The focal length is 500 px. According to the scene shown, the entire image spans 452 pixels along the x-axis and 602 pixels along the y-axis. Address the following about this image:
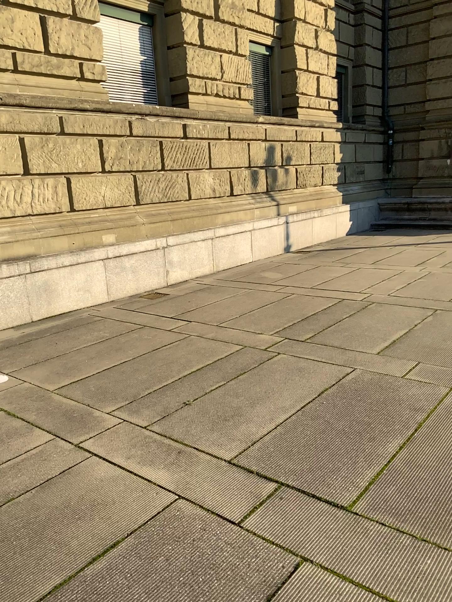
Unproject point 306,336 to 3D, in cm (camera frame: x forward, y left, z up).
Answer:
(498, -81, -42)

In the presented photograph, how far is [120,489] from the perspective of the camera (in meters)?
2.66

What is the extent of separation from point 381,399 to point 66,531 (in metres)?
2.23

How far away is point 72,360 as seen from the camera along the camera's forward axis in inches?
186

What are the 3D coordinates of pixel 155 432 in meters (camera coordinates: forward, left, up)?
(3.26, 0.46, -0.91)

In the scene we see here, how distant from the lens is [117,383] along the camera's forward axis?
13.5 ft

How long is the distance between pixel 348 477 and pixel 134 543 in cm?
117

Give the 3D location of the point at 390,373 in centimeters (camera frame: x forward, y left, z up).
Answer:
(398, -132, -64)

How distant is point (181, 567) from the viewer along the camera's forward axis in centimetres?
211

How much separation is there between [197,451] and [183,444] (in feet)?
0.42

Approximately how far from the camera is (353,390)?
3719mm

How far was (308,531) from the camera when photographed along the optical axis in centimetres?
212

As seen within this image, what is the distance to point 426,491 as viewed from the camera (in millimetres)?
2469

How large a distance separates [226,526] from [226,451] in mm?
699

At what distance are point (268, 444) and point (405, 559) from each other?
118 cm

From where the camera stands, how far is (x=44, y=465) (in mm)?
2949

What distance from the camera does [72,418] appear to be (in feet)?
11.6
